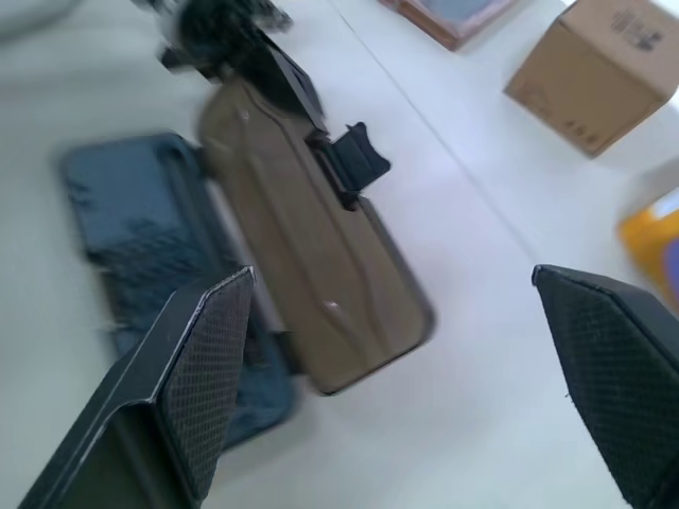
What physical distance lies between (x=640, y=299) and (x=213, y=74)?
258mm

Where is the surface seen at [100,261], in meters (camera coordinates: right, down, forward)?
(-0.125, 0.004, 0.223)

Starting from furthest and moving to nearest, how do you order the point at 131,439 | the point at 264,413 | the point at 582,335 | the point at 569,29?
the point at 569,29 → the point at 264,413 → the point at 582,335 → the point at 131,439

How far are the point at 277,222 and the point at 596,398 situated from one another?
19.3cm

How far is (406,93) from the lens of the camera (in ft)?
1.322

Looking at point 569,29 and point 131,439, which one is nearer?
point 131,439

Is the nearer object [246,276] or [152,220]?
[246,276]

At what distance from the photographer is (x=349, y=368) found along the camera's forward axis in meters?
0.223

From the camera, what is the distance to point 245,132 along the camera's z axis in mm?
250

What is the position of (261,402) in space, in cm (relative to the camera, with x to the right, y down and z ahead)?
(-3.7, 7.7, 21.7)

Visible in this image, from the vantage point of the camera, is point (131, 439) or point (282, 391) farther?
point (282, 391)

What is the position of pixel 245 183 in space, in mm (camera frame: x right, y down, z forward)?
(-54, -43, 257)

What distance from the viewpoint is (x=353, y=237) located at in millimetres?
225

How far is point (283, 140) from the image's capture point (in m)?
0.237

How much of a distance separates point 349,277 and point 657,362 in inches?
6.60

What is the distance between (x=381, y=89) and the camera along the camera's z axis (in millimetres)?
394

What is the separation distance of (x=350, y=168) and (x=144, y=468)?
0.186 metres

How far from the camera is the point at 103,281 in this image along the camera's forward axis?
224mm

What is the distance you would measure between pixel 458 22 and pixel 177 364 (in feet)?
1.612

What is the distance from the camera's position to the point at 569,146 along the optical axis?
0.442 meters

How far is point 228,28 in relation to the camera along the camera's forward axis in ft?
0.778

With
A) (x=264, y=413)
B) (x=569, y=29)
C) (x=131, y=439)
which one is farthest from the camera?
(x=569, y=29)
